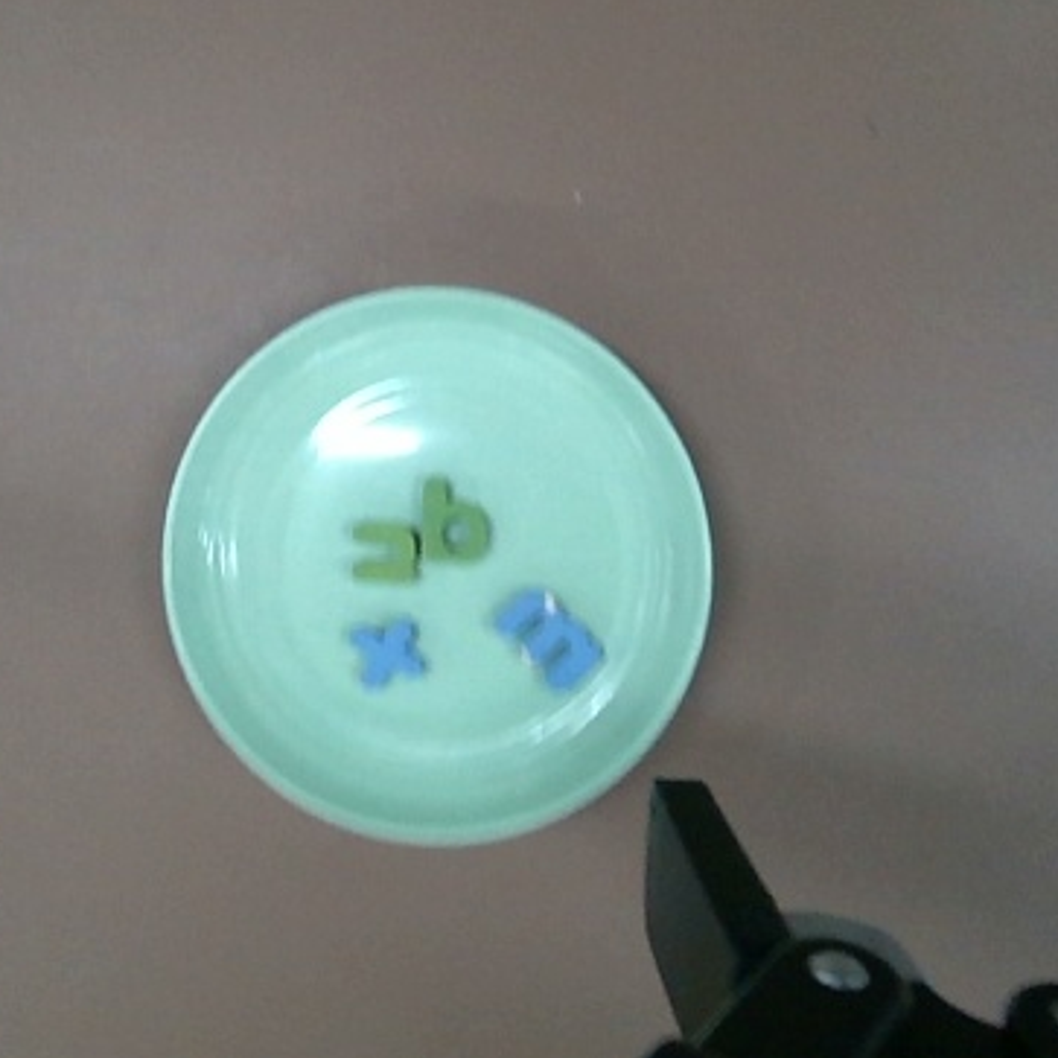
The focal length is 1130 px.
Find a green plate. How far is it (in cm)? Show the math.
Position in the image: (397, 394)
Opposite edges: (437, 290), (437, 843)
Apparent span = 843 - 290 = 553 px
Real span ≈ 20.0 cm
Depth = focal length × real span / apparent span = 1130 × 20.0 / 553 = 40.9 cm
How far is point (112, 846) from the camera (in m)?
0.450
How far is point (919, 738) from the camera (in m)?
0.410
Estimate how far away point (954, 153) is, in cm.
41.5
